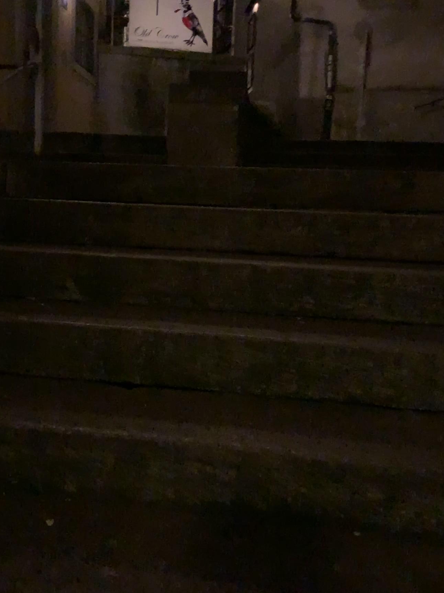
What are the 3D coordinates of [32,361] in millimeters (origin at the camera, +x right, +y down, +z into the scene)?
(-545, 186, 1559)

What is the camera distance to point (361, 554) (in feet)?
3.60

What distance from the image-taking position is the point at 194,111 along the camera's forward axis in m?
3.80

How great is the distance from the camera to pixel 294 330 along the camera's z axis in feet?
5.05

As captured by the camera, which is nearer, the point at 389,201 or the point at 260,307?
the point at 260,307

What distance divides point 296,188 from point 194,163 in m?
1.68

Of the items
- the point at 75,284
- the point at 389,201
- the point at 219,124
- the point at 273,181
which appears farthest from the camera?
the point at 219,124

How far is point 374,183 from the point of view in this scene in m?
2.30

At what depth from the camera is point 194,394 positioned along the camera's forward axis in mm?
1477

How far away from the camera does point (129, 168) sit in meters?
2.53

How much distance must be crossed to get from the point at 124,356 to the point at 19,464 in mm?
396

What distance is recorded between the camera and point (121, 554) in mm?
1059

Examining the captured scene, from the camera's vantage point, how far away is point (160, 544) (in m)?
1.09

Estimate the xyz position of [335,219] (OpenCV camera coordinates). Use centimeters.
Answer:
(43, -29, 209)

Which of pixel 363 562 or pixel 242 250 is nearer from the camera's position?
pixel 363 562

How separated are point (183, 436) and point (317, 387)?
42cm

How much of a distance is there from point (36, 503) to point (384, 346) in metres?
0.94

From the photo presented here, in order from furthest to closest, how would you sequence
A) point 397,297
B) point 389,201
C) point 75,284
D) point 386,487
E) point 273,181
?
point 273,181, point 389,201, point 75,284, point 397,297, point 386,487

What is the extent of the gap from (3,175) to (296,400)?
1.82m

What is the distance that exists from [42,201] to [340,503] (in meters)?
1.75

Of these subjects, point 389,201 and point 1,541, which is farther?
point 389,201

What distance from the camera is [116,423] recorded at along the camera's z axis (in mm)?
1271

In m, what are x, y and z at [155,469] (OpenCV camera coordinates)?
(-0.15, 0.39, 1.22)
